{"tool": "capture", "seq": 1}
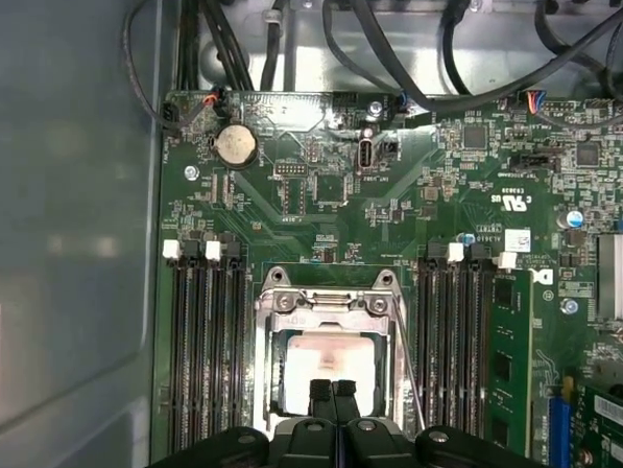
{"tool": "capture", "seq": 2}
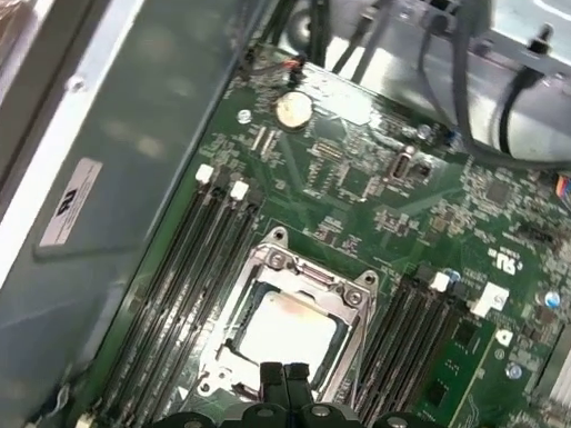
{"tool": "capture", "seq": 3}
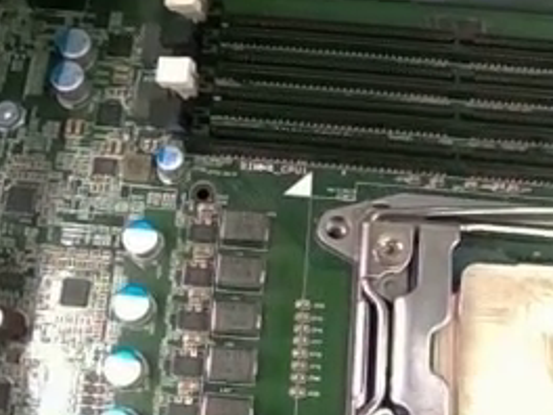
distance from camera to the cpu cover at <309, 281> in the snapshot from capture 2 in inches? roughly 9.5 inches
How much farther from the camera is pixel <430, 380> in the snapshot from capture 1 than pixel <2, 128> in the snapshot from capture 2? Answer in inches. 4.3 inches
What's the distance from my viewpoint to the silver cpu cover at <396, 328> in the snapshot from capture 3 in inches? roughly 7.3 inches
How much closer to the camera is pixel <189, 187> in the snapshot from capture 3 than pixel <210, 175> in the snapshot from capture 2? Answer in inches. 1.2 inches
